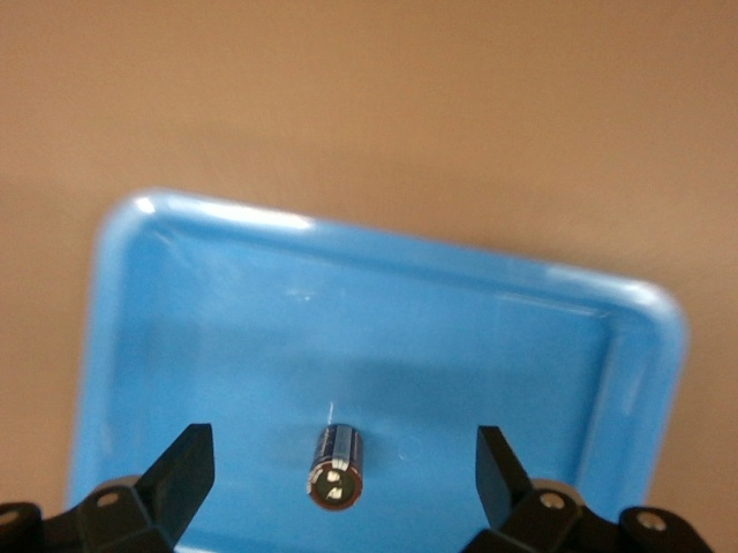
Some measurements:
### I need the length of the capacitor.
50 mm.

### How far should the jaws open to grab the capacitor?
28 mm.

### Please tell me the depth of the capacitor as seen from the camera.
233 mm.

